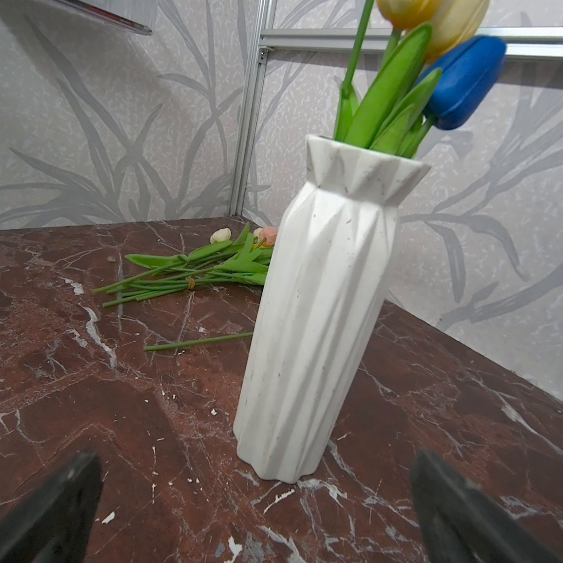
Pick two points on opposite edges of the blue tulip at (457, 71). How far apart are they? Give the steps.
Actual size ≈ 3.0 cm
Edges: (442, 56), (484, 98)
Apparent size = √((484 - 442)² + (98 - 56)²) = 59 px
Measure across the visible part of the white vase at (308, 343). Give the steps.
Actual size ≈ 23.5 cm
Edges: (267, 479), (368, 150)
Apparent size = √((368 - 267)² + (479 - 150)²) = 344 px
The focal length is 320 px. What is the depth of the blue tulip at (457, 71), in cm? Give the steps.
Depth = focal length × actual size / apparent size = 320 × 3.0 / 59 = 16.3 cm
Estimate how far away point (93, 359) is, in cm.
33.6
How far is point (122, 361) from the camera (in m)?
0.342
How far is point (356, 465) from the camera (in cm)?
28.9
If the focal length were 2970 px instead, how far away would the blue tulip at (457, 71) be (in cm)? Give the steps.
Depth = focal length × actual size / apparent size = 2970 × 3.0 / 59 = 151.0 cm
